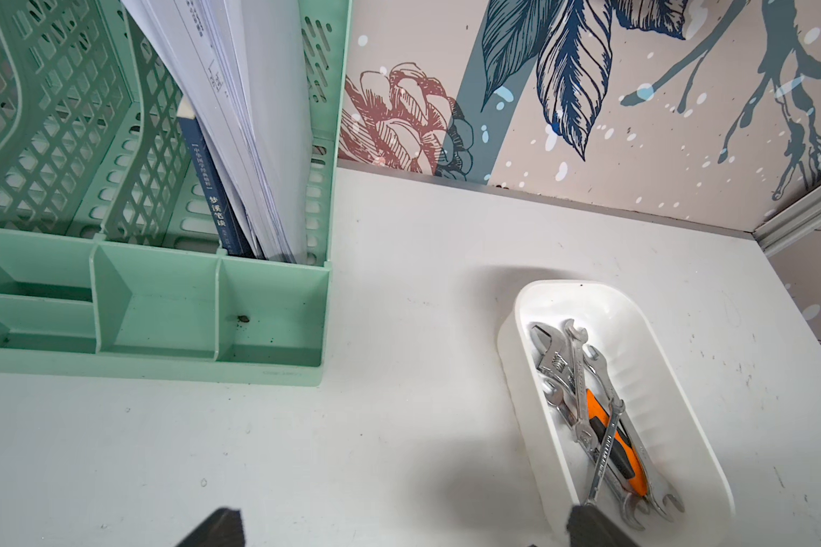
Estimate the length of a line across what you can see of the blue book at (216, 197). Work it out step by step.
Physical span ~ 11.4 cm
Edges: (178, 107), (241, 256)
Span in the image = sqrt((241 - 178)**2 + (256 - 107)**2) = 162 px
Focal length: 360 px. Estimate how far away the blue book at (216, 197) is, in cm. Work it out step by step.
Depth = focal length * physical span / span in the image = 360 * 11.4 / 162 = 25.3 cm
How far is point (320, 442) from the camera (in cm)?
31.7
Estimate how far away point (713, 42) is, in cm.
45.2
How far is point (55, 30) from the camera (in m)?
0.312
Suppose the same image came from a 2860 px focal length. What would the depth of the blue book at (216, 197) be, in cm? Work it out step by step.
Depth = focal length * physical span / span in the image = 2860 * 11.4 / 162 = 201.3 cm
